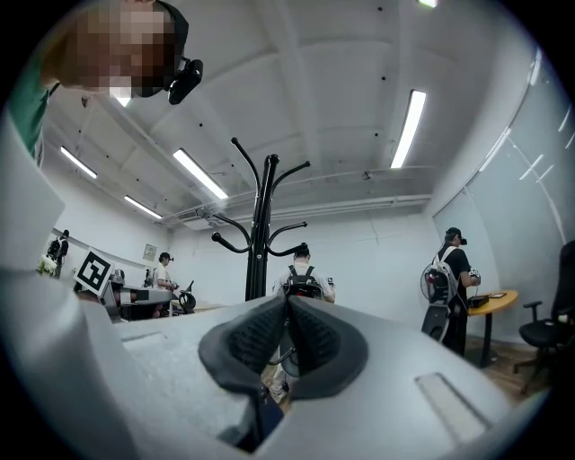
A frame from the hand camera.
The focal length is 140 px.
the rack at pixel (261, 234) observed depth - 38 centimeters
the surface at (397, 214) observed depth - 271 centimeters
the surface at (176, 251) observed depth - 429 centimeters
the surface at (332, 184) observed depth - 308 centimeters
the surface at (305, 206) observed depth - 284 centimeters
the surface at (181, 190) observed depth - 318 centimeters
